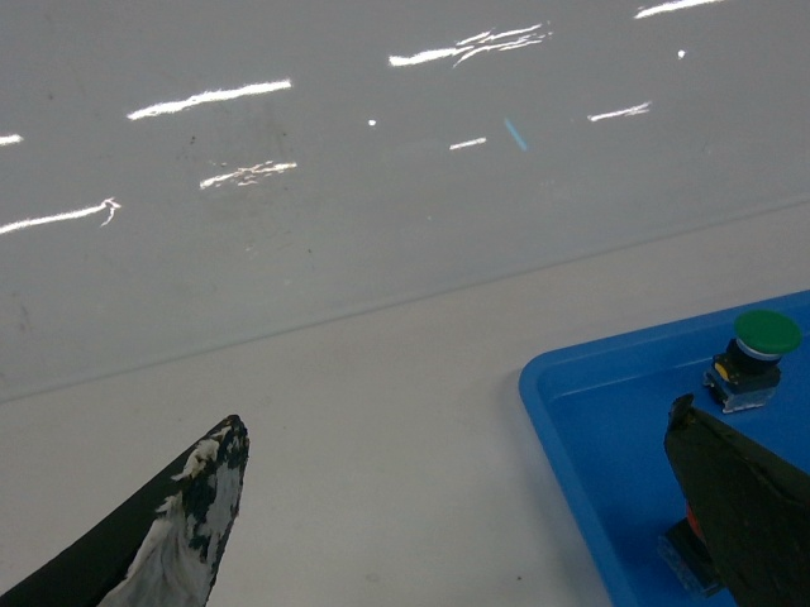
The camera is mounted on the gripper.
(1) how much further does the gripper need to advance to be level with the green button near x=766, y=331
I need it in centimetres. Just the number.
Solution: 20.3
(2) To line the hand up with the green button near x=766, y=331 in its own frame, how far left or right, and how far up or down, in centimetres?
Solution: right 21.7; down 10.6
